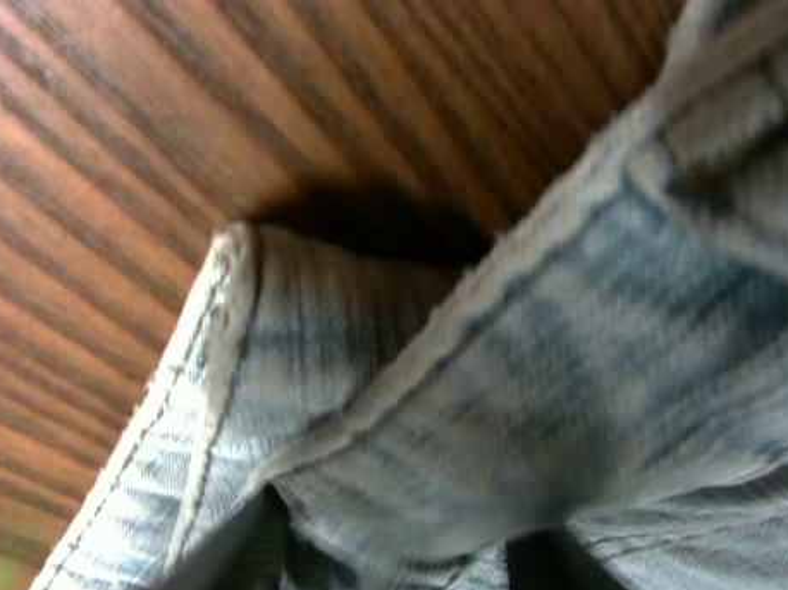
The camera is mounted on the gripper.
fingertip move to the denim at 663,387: right 0.03 m, up 0.03 m, back 0.01 m
